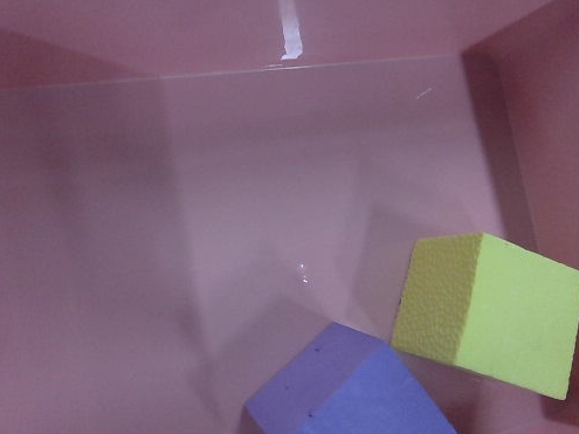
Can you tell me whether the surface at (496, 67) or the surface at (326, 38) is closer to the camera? the surface at (326, 38)
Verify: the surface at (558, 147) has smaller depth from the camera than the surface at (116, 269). nope
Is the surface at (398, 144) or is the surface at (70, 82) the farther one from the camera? the surface at (398, 144)
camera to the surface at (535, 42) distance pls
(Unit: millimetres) 306 millimeters
